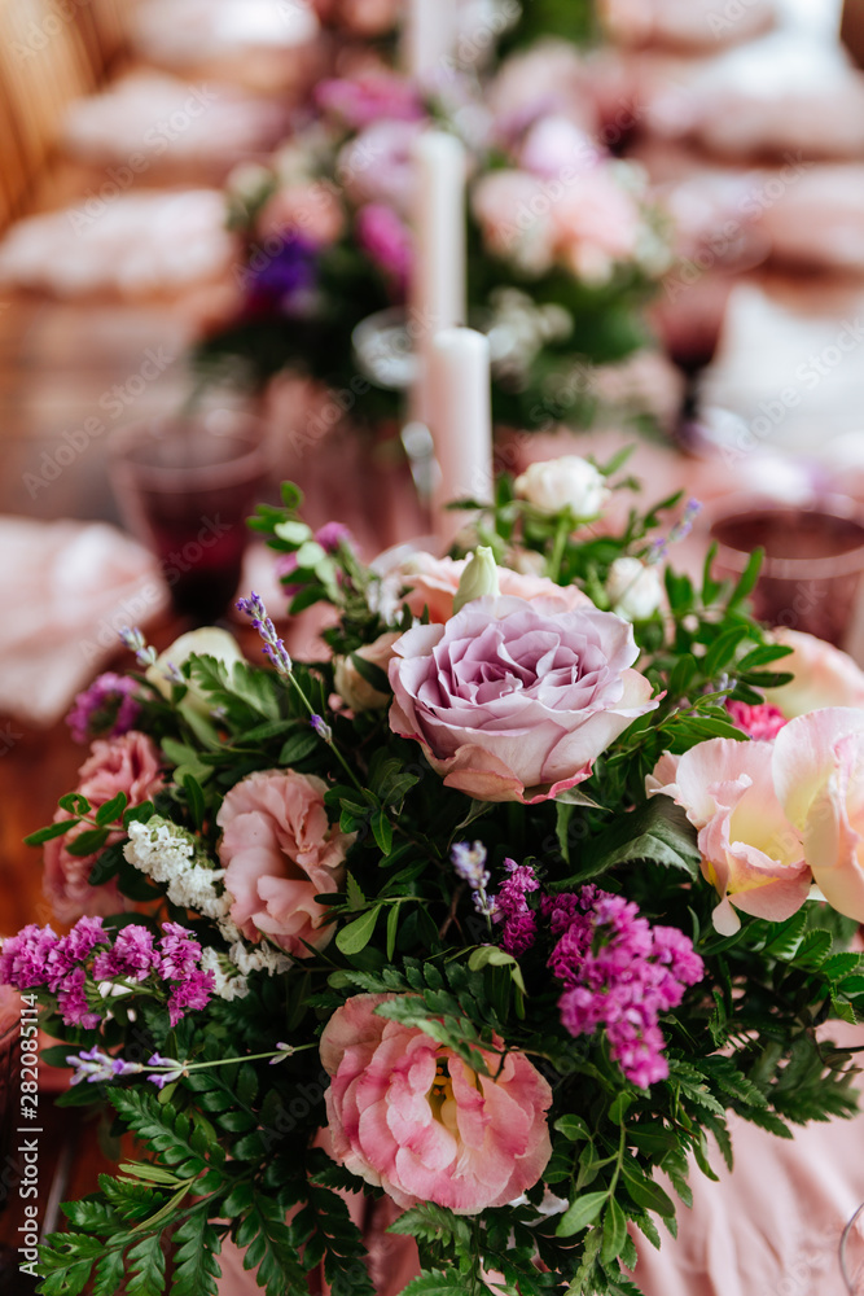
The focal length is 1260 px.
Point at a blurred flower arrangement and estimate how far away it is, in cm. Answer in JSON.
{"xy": [517, 235], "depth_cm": 85.4}
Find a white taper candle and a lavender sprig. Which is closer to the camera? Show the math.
White taper candle: pixel (435, 252), depth ~ 68.6 cm
Lavender sprig: pixel (267, 634), depth ~ 38.7 cm
Comparison: 38.7 < 68.6
Closer to the camera: lavender sprig
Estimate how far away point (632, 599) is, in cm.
44.9
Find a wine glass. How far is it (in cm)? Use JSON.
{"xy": [193, 500], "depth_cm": 62.3}
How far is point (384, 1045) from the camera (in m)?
0.375
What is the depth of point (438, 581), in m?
0.415
